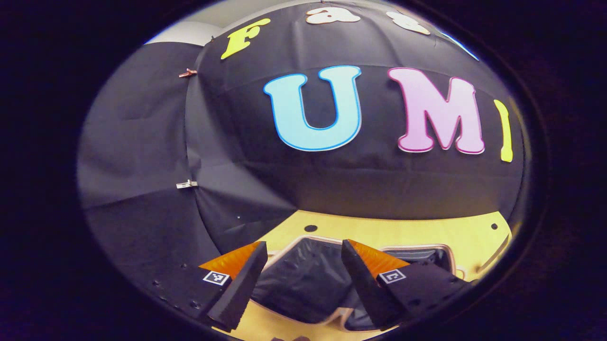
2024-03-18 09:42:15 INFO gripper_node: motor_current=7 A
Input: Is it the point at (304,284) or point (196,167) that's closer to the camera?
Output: That's the point at (304,284).
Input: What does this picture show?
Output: A fisheye view from a gripper with orange and black fingers shows an open, dark-lined container on a light wooden surface, with colorful letters on a black cloth backdrop.
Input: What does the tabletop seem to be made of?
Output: It seems to be made of light-colored wood.
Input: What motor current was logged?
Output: The logged motor current was 7 A.
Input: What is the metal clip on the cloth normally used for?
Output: It is normally used to hold things such as fabric or paper together.
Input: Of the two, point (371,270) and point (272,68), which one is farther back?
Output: Point (272,68).
